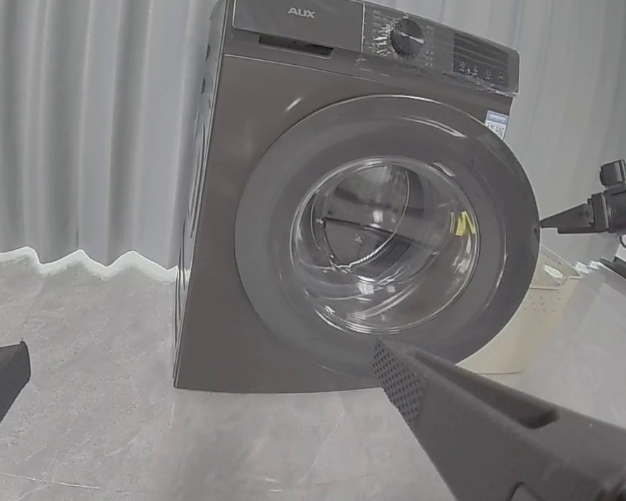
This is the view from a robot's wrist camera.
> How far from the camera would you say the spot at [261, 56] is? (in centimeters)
49.6
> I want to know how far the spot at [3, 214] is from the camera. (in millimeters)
873
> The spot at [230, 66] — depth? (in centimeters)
49.0
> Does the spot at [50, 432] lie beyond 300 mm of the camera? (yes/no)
Yes.
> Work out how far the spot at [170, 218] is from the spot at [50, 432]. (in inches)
27.3
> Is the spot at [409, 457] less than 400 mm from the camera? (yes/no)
No.
